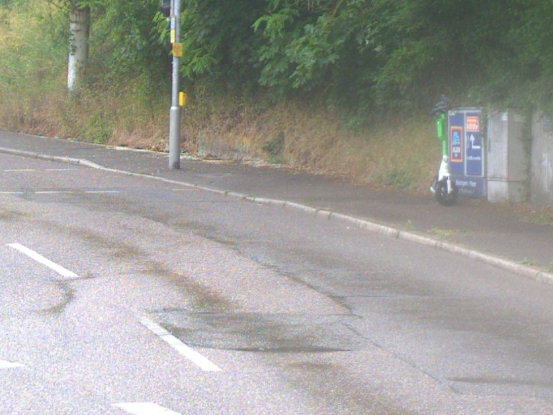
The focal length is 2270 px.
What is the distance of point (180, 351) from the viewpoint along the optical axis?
45.9ft

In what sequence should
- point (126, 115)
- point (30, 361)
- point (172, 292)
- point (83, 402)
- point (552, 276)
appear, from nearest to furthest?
point (83, 402) < point (30, 361) < point (172, 292) < point (552, 276) < point (126, 115)

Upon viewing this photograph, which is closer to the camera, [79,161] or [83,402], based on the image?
[83,402]

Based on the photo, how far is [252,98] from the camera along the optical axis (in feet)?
121

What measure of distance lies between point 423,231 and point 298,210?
4320 mm

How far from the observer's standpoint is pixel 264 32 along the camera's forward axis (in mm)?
35445

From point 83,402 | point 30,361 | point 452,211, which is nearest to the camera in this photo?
point 83,402

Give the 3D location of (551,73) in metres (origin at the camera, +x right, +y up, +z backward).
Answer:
(3.24, 1.58, -26.99)

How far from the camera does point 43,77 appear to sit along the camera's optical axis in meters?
43.3

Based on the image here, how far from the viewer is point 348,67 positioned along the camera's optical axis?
3220 cm

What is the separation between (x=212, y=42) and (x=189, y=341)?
70.6 feet

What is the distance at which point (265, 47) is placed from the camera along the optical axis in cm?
3478

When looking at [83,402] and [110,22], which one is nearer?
[83,402]

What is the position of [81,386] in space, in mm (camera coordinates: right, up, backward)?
(-1042, -954, -12110)

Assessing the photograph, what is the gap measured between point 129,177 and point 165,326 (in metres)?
17.3

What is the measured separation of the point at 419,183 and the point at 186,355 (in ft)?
53.0

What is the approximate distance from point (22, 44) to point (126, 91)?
4614mm

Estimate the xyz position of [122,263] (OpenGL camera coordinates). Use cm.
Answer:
(-134, -49, -1981)

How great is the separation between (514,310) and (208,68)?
1935 centimetres

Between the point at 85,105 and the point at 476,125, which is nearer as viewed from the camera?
the point at 476,125

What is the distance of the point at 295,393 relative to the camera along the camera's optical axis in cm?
1227

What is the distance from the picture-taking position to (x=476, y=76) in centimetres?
3096

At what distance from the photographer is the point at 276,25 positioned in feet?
110
